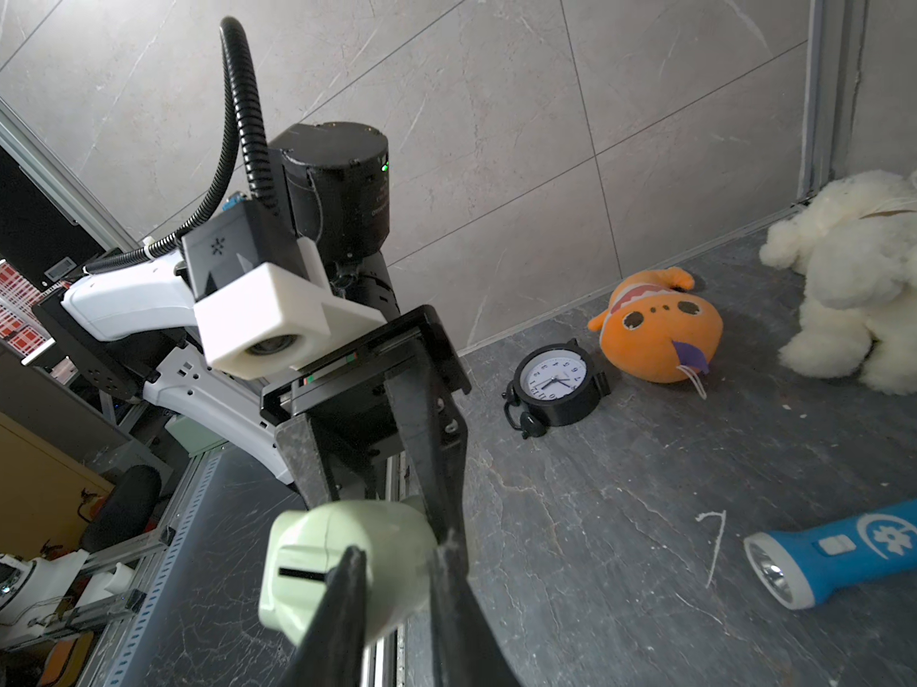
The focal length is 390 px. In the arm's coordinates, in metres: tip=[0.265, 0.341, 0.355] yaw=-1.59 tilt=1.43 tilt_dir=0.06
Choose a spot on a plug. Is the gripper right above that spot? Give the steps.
Plug: pixel (301, 571)
Spot straight below the gripper: below the image
Gap right in the image: about -0.029 m
Gap up in the image: about 0.002 m
Image right, in the arm's axes = (cos(yaw), sin(yaw)) = (cos(-1.59), sin(-1.59)) = (-0.019, -1.000)
Image up, in the arm's axes = (-sin(yaw), cos(yaw)) = (1.000, -0.019)
Move = gap right * image right + gap up * image up = -0.029 * (-0.019, -1.000) + 0.002 * (1.000, -0.019) = (0.003, 0.029) m
Target = tip + move = (0.265, 0.341) + (0.003, 0.029) = (0.268, 0.370) m
Length of the move = sqrt(0.003^2 + 0.029^2) = 0.029 m
Lined up (within 0.02 m)? 0.029 >= 0.02, so no
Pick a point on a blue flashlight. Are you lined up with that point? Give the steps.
Blue flashlight: pixel (855, 553)
Spot straight below the gripper: below the image
Gap right in the image: about 0.203 m
Gap up in the image: about 0.096 m
Image right, in the arm's axes = (cos(yaw), sin(yaw)) = (cos(-1.59), sin(-1.59)) = (-0.019, -1.000)
Image up, in the arm's axes = (-sin(yaw), cos(yaw)) = (1.000, -0.019)
Move = gap right * image right + gap up * image up = 0.203 * (-0.019, -1.000) + 0.096 * (1.000, -0.019) = (0.092, -0.205) m
Target = tip + move = (0.265, 0.341) + (0.092, -0.205) = (0.357, 0.136) m
Length of the move = sqrt(0.092^2 + (-0.205)^2) = 0.225 m
Lined up (within 0.02 m)? 0.225 >= 0.02, so no
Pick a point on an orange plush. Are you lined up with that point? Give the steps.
Orange plush: pixel (659, 334)
Spot straight below the gripper: below the image
Gap right in the image: about 0.179 m
Gap up in the image: about 0.298 m
Image right, in the arm's axes = (cos(yaw), sin(yaw)) = (cos(-1.59), sin(-1.59)) = (-0.019, -1.000)
Image up, in the arm's axes = (-sin(yaw), cos(yaw)) = (1.000, -0.019)
Move = gap right * image right + gap up * image up = 0.179 * (-0.019, -1.000) + 0.298 * (1.000, -0.019) = (0.295, -0.185) m
Target = tip + move = (0.265, 0.341) + (0.295, -0.185) = (0.560, 0.156) m
Length of the move = sqrt(0.295^2 + (-0.185)^2) = 0.348 m
Lined up (within 0.02 m)? 0.348 >= 0.02, so no
